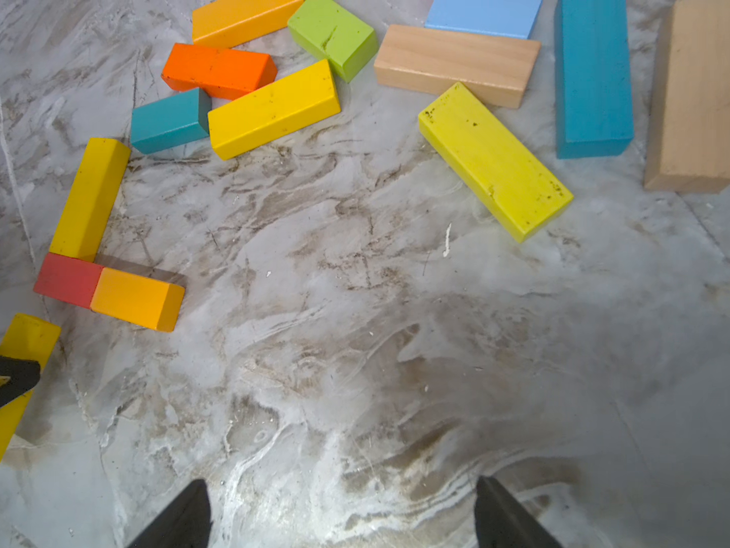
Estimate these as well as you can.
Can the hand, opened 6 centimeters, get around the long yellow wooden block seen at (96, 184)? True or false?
true
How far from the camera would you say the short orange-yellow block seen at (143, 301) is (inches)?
8.8 inches
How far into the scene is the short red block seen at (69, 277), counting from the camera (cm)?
24.4 centimeters
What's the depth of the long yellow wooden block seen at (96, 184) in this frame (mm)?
257 millimeters
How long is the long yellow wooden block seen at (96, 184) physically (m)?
0.089 meters
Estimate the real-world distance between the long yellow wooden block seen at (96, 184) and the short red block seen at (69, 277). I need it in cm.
6.8 centimeters
